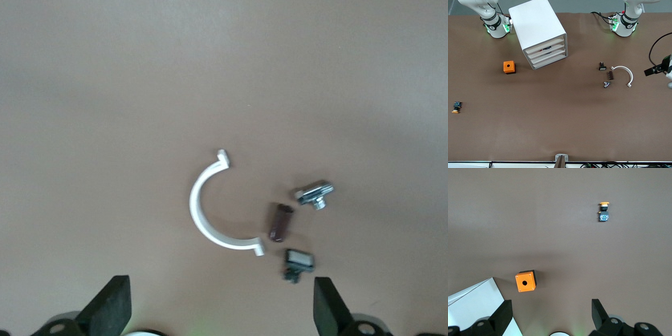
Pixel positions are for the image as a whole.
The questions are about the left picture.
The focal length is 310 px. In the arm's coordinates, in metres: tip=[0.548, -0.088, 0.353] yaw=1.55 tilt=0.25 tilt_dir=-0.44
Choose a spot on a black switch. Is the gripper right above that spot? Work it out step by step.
Black switch: at (300, 262)
Where the gripper would land: (258, 145)
Offset right in the image ~ 0.073 m
Offset up in the image ~ -0.203 m
Image right, in the arm's axes = (cos(yaw), sin(yaw)) = (cos(1.55), sin(1.55)) = (0.021, 1.000)
Image up, in the arm's axes = (-sin(yaw), cos(yaw)) = (-1.000, 0.021)
Move = offset right * image right + offset up * image up = 0.073 * (0.021, 1.000) + (-0.203) * (-1.000, 0.021) = (0.205, 0.069) m
Goal = tip + move = (0.548, -0.088) + (0.205, 0.069) = (0.753, -0.019) m
Distance to move = sqrt(0.205**2 + 0.069**2) = 0.216 m
Lined up (within 0.02 m)? 0.216 >= 0.02, so no
